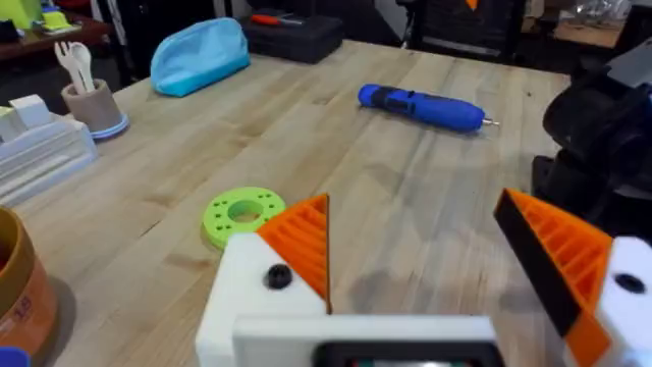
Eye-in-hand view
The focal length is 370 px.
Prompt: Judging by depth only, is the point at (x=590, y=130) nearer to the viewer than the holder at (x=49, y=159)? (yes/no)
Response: yes

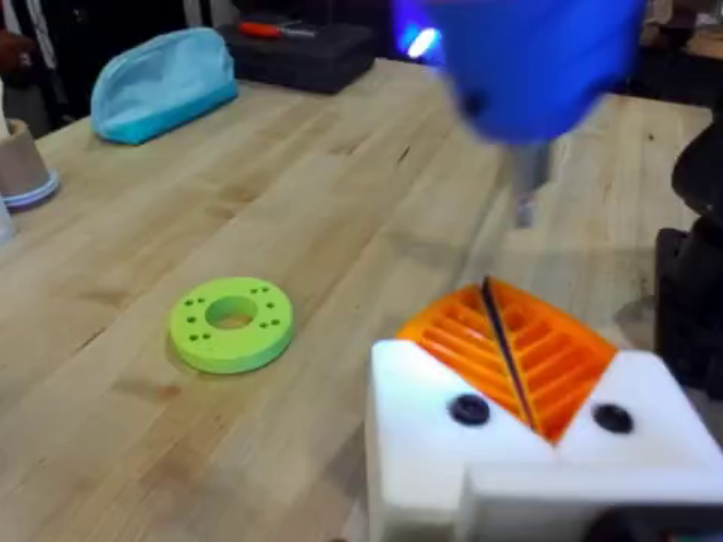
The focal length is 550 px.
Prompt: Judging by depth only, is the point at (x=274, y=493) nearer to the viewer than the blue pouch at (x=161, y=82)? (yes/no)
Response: yes

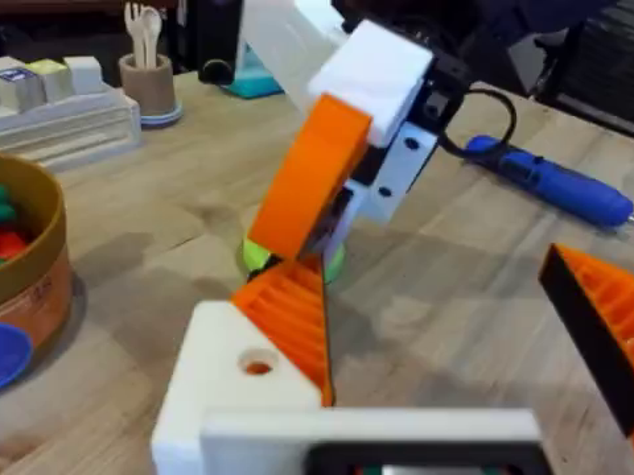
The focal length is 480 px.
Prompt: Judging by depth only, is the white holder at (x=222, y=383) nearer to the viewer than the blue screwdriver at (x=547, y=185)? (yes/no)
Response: yes

